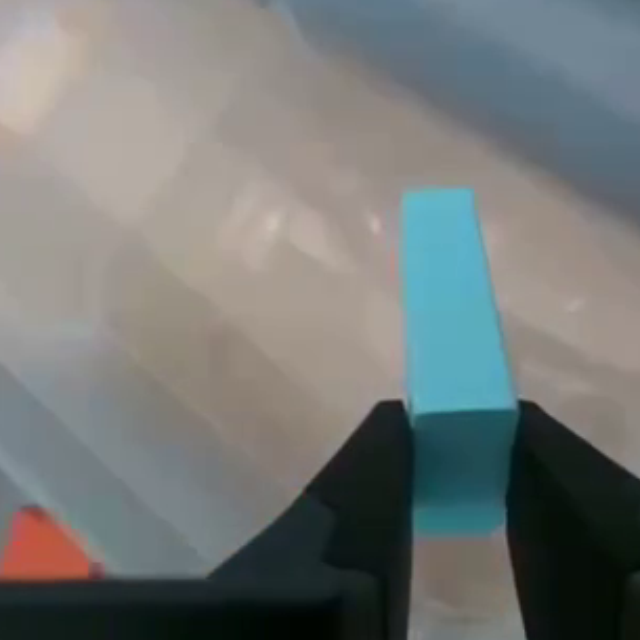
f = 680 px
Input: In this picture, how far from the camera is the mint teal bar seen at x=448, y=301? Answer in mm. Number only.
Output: 112
